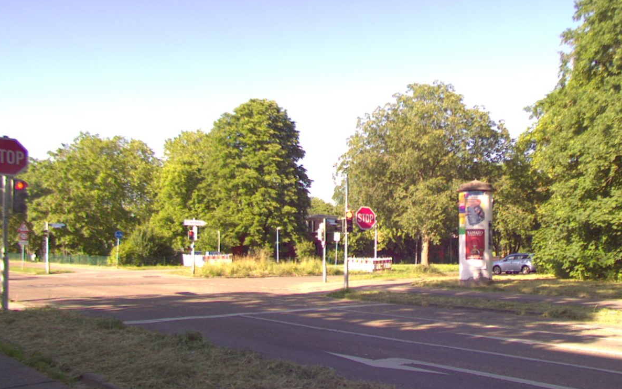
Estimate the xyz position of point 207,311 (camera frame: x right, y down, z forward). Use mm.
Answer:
(-2585, 2897, 13539)

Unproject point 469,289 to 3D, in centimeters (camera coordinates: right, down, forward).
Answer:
(618, 358, 1972)

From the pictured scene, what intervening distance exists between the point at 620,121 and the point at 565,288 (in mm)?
5897

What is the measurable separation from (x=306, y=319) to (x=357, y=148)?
1924 centimetres

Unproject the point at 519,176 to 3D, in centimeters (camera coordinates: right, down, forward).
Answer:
(1430, -125, 3464)

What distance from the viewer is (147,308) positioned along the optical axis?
14612 millimetres

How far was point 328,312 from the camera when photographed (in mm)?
13620

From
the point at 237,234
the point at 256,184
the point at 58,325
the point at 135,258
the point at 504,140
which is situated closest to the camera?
the point at 58,325

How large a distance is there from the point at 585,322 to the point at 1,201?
59173mm

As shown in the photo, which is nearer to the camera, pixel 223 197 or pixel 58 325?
pixel 58 325

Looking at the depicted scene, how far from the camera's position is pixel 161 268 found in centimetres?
4365

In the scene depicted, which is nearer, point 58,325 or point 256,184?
point 58,325

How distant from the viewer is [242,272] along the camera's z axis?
35.5 meters

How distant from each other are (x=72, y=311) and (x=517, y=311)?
11.1 m

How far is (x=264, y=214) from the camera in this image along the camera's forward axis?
58125mm

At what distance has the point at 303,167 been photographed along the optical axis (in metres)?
60.6

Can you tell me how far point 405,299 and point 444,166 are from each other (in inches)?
518

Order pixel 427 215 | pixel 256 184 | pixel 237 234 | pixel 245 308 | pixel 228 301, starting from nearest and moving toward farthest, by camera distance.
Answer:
1. pixel 245 308
2. pixel 228 301
3. pixel 427 215
4. pixel 256 184
5. pixel 237 234

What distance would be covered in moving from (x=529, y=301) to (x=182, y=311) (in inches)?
390

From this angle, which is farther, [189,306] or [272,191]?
[272,191]

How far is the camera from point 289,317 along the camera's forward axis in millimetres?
12371

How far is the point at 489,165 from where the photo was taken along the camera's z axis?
97.2 ft

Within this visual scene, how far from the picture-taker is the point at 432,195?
2574 centimetres
